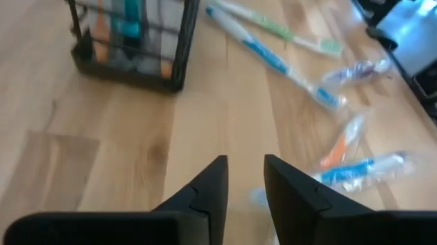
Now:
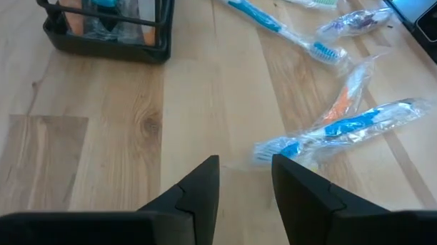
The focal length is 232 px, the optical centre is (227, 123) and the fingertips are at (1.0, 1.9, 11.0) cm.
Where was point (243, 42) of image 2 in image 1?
[252, 80]
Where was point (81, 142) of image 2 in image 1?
[91, 164]
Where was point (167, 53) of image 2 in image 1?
[180, 85]
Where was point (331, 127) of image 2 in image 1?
[327, 174]
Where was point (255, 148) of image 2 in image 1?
[253, 192]
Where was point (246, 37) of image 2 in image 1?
[255, 75]
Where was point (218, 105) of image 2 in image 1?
[222, 141]
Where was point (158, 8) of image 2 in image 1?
[179, 50]
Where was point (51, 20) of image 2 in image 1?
[79, 47]
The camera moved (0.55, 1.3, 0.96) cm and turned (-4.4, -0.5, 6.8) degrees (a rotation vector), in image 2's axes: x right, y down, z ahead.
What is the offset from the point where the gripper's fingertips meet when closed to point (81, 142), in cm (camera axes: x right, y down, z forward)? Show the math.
In image 1: (91, 164)
Lens distortion: small
With the camera's turn undone = (91, 164) rotated by (4.4, 0.5, -6.8) degrees = (100, 161)
Parallax in x = 100 − 81 = 19 px
Pixels from centre = 100 − 227 = -127 px
Depth = (focal length × move right − pixels from centre × move ahead) ÷ parallax = (232 × 0.55 − (-127) × 0.96) ÷ 19 = (127.6 − (-121.92)) ÷ 19 = 249.52 ÷ 19 = 13.1 cm
Right of the camera = (x − centre x) × depth ÷ focal length = (81 − 227) × 13.1 ÷ 232 = -8.2 cm
Down from the camera = (y − centre y) × depth ÷ focal length = (142 − 123) × 13.1 ÷ 232 = 1.1 cm
Offset = (right, down, depth) − fingertips = (-8.2, 1.1, 13.1) − (1.0, 1.9, 11.0) = (-9.2, -0.8, 2.1) cm
Would the fingertips close on that exact spot? no
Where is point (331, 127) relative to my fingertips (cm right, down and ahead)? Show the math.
In image 1: (327, 174)
Lens distortion: small
With the camera's turn undone = (327, 174) rotated by (4.4, 0.5, -6.8) degrees = (332, 144)
Parallax in y = 144 − 127 = 17 px
Pixels from centre = 144 − 123 = 21 px
Depth = (focal length × move down − pixels from centre × move ahead) ÷ parallax = (232 × 1.3 − 21 × 0.96) ÷ 17 = (301.6 − 20.16) ÷ 17 = 281.44 ÷ 17 = 16.6 cm
Right of the camera = (x − centre x) × depth ÷ focal length = (331 − 227) × 16.6 ÷ 232 = 7.4 cm
Down from the camera = (y − centre y) × depth ÷ focal length = (127 − 123) × 16.6 ÷ 232 = 0.3 cm
Offset = (right, down, depth) − fingertips = (7.4, 0.3, 16.6) − (1.0, 1.9, 11.0) = (6.4, -1.6, 5.6) cm
Would the fingertips close on that exact spot? no
